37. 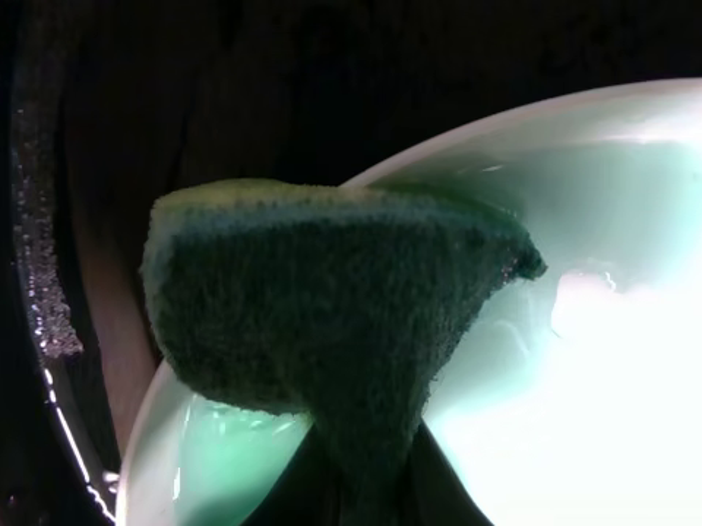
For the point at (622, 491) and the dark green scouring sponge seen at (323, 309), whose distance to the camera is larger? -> the point at (622, 491)
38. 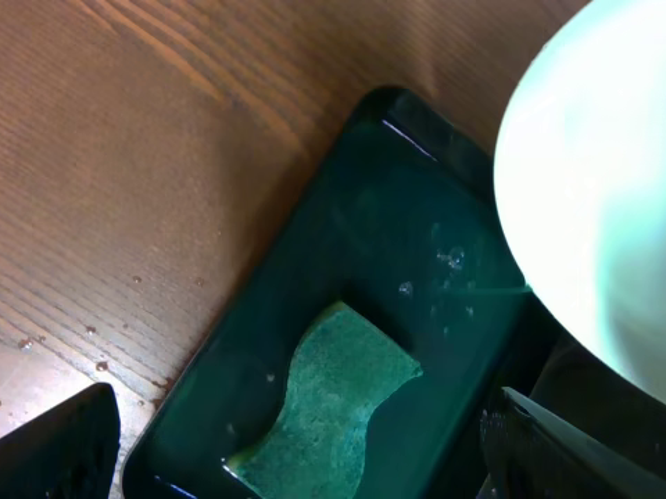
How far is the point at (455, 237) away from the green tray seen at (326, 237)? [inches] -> approximately 3.6 inches
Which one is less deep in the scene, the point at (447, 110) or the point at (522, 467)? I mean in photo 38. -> the point at (522, 467)
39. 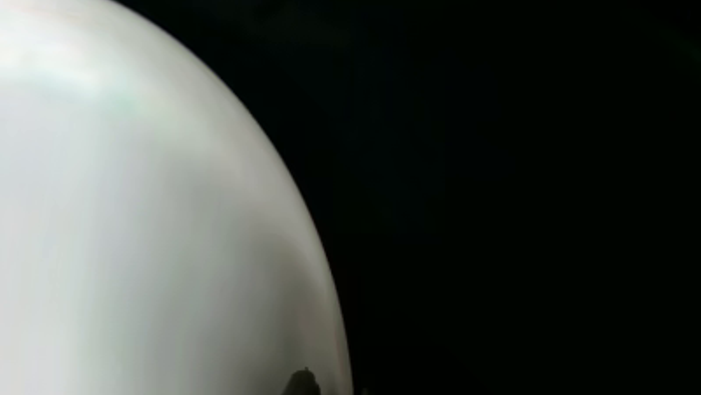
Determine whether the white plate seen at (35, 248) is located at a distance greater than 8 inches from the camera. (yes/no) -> no
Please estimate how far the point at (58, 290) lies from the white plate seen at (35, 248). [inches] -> approximately 0.4 inches
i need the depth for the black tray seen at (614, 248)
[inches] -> approximately 3.9 inches
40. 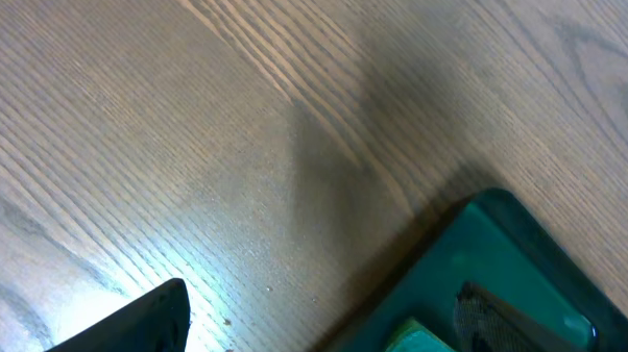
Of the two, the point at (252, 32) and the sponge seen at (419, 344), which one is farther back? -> the point at (252, 32)
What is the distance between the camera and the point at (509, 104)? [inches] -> approximately 12.1 inches
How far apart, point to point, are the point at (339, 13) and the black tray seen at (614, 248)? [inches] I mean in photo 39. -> approximately 2.7 inches
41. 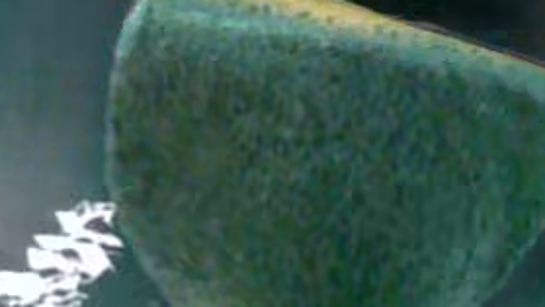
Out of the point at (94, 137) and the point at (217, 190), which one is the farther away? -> the point at (94, 137)
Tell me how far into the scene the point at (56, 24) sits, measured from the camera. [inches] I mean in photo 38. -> approximately 9.6 inches
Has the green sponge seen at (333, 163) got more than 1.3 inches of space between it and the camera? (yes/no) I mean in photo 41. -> yes
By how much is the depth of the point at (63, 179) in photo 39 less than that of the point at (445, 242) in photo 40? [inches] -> 6.2 inches
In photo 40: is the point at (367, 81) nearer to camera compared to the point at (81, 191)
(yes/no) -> no
